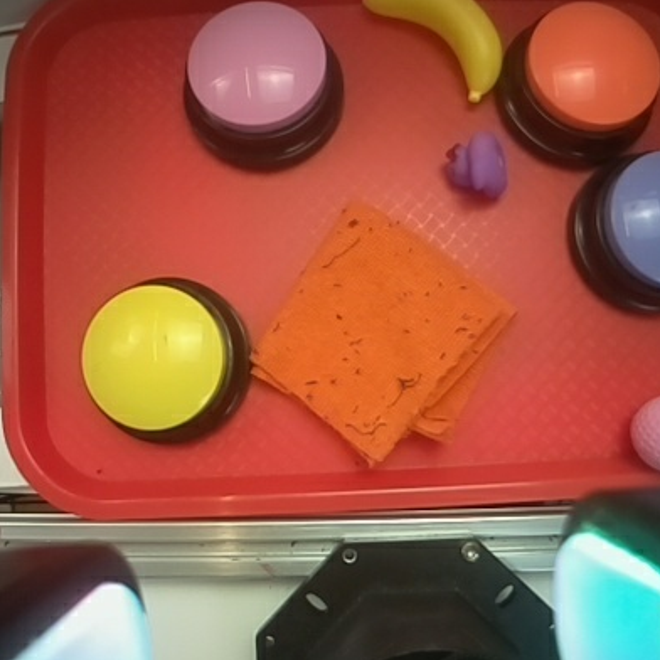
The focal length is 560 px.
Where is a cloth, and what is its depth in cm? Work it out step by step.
Pixel: (383, 332)
Endpoints: (327, 425), (442, 252)
Apparent span = sqrt((442 - 327)^2 + (425 - 252)^2) = 208 px
True span ≈ 10.9 cm
Distance from the camera = focal length * true span / apparent span = 560 * 10.9 / 208 = 29.3 cm
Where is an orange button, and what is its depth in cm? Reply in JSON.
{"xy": [593, 66], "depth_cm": 27.6}
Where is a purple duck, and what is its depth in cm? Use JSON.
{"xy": [479, 167], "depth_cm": 29.4}
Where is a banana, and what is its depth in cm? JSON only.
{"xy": [440, 21], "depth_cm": 30.4}
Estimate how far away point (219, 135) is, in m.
0.30
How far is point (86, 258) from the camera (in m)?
0.31
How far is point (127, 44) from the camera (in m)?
0.32
